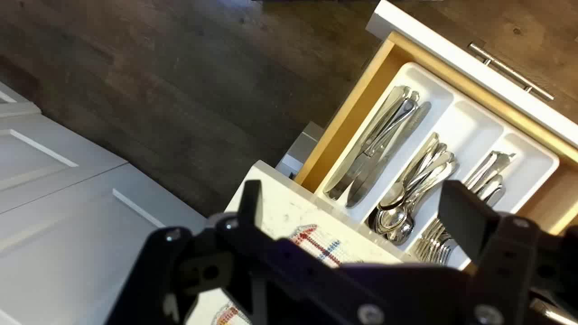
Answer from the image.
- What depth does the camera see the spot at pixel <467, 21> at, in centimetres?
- Approx. 116.4 cm
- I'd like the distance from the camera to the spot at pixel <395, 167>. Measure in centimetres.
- Approx. 57.0 cm
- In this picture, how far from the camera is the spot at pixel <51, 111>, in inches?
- Approx. 58.1 in
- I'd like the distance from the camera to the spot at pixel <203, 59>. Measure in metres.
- Approx. 1.325 m
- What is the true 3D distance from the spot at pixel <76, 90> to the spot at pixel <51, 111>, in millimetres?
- Approx. 166 mm
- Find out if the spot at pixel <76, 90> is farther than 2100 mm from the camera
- No
